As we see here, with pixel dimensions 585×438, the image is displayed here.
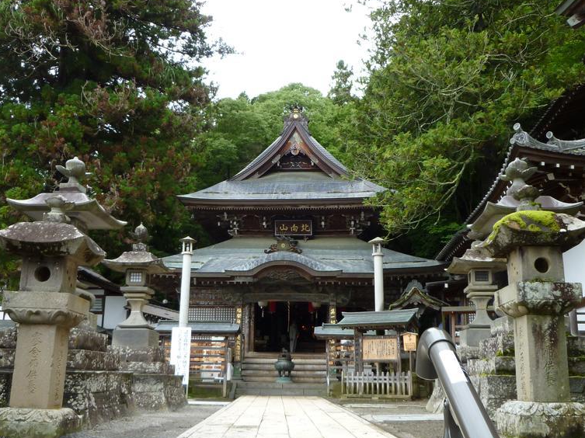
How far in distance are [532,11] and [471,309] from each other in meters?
9.23

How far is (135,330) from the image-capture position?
424 inches

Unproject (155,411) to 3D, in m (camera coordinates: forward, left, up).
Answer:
(9.41, 2.52, -3.54)

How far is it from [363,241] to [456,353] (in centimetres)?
2118

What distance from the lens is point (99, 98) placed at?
58.2 feet

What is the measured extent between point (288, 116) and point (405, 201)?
1082cm

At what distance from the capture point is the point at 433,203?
1567cm

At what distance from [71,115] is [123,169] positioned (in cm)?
242

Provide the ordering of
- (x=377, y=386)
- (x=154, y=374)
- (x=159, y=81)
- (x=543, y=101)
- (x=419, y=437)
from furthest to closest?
1. (x=159, y=81)
2. (x=543, y=101)
3. (x=377, y=386)
4. (x=154, y=374)
5. (x=419, y=437)

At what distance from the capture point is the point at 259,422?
7.94m

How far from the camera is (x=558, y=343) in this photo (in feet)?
17.1

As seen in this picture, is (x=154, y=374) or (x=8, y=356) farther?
(x=154, y=374)

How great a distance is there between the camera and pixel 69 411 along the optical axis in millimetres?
5655

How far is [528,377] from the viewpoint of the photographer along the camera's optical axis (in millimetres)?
5168

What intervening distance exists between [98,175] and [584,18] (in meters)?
15.6

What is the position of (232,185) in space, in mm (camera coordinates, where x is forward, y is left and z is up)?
(23206, 2647, 1445)

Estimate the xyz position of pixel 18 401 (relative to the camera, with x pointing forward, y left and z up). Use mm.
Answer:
(5501, 2943, -1956)

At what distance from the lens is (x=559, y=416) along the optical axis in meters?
4.98

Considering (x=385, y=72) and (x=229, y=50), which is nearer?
(x=385, y=72)

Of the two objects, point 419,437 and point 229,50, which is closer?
point 419,437

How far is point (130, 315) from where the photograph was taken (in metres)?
11.2

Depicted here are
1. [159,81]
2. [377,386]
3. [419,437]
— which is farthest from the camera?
[159,81]

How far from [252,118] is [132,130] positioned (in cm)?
1189
